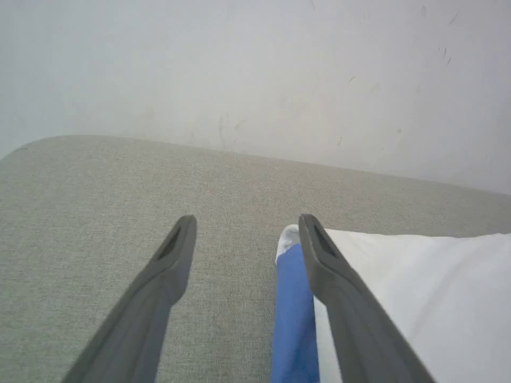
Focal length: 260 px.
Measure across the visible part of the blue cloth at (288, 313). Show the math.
Physical size ≈ 2.6 cm
Endpoints: (275, 313), (313, 313)
Apparent size = 313 - 275 = 38 px
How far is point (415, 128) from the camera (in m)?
0.566
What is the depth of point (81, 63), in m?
0.456
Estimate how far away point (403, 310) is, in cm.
20.7
